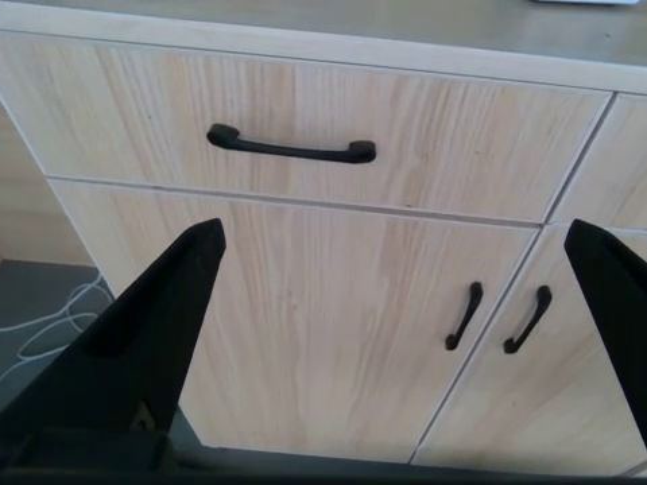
Operator: camera to the spot at pixel column 116, row 30 distance pls
Robot: The spot at pixel column 116, row 30 sits about 281mm away.
Operator: Is the spot at pixel column 59, row 310 nearer the camera than the spot at pixel column 221, row 402 is?
Robot: no
Operator: What depth would a depth sensor at the camera report for the spot at pixel column 409, row 399?
Robot: The depth is 676mm.
Operator: Give the depth of the spot at pixel column 14, row 214 relative to the camera.
Robot: Estimated at 1261mm.
Operator: How far does the spot at pixel column 399, row 404 lie from the point of view of this shot?
Robot: 694mm from the camera.
Operator: Work out how far the spot at pixel column 90, row 73 is from the camera's viewpoint.
Robot: Looks like 309mm.
Operator: How far apart, point to point, are the spot at pixel column 59, row 310 and the spot at pixel column 116, row 30?
Robot: Best guess: 1224mm.
